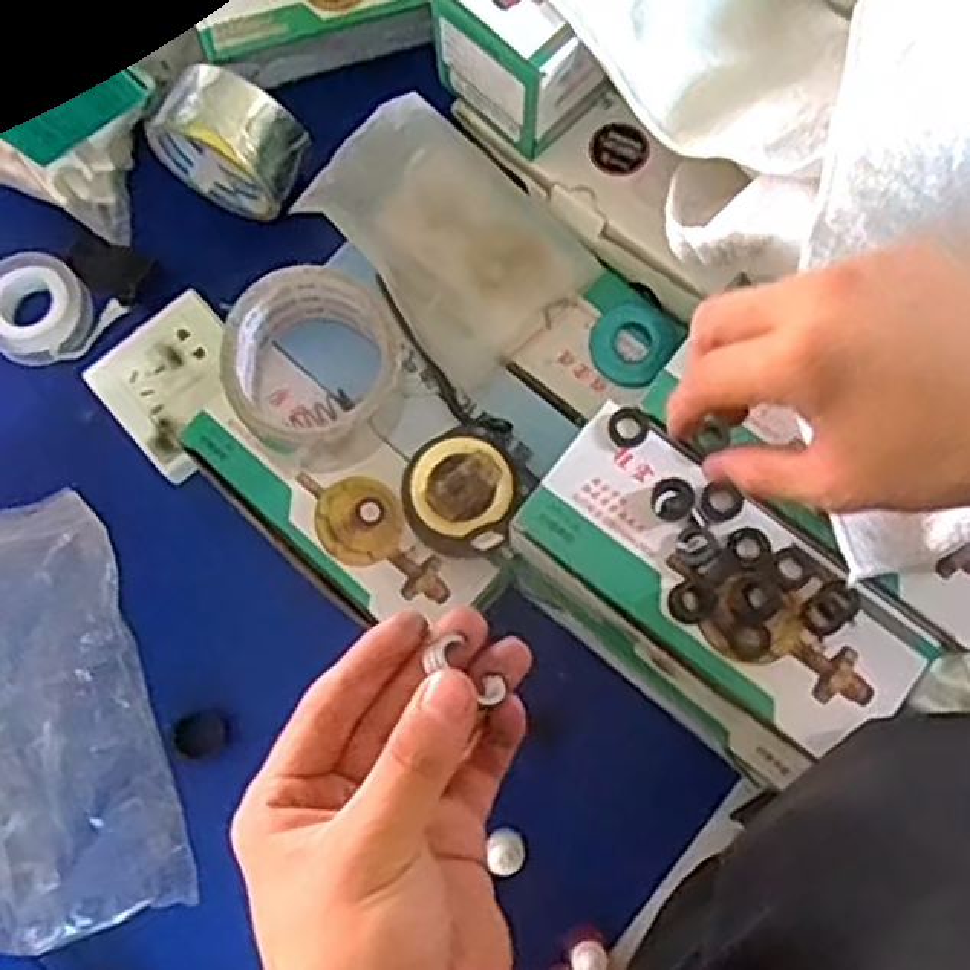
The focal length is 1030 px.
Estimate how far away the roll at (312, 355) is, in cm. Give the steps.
Endpoints: (321, 265), (321, 472)
Physical size ≈ 10.6 cm
Size in pixels = 472 - 265 = 207 px
Depth = focal length * physical size / size in pixels = 1030 * 10.6 / 207 = 52.7 cm
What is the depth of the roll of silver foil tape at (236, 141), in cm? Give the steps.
Endpoints: (163, 99), (292, 190)
Physical size ≈ 9.6 cm
Size in pixels = sqrt((292 - 163)^2 + (190 - 99)^2) = 158 px
Depth = focal length * physical size / size in pixels = 1030 * 9.6 / 158 = 62.6 cm
